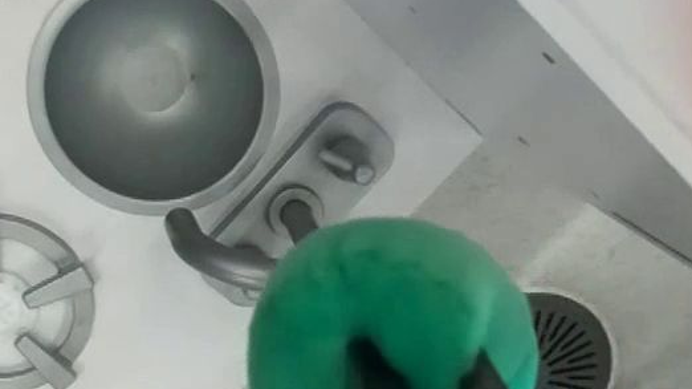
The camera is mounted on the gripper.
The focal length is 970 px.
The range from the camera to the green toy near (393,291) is 16.7 cm.
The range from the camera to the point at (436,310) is 16.4 cm.
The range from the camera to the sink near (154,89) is 65.6 cm.
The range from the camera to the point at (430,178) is 68.4 cm.
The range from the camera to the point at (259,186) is 66.1 cm.
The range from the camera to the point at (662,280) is 122.5 cm.
